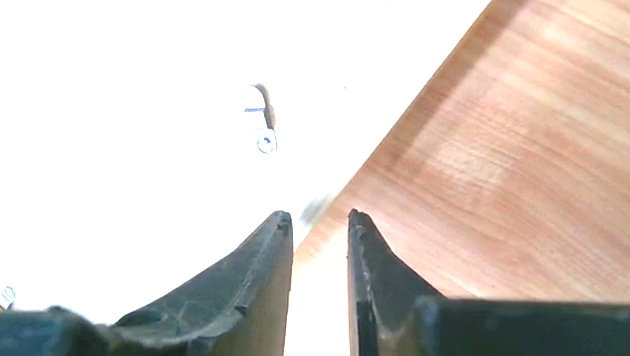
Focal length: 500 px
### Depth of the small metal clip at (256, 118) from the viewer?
I'd say 6.5 inches.

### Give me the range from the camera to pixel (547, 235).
About 5.5 inches from the camera.

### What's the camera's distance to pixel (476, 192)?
Somewhere near 5.7 inches.

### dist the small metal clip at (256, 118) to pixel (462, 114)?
I'd say 2.6 inches.

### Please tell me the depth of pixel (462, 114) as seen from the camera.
I'd estimate 5.4 inches.

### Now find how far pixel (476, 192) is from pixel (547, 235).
Roughly 0.9 inches.

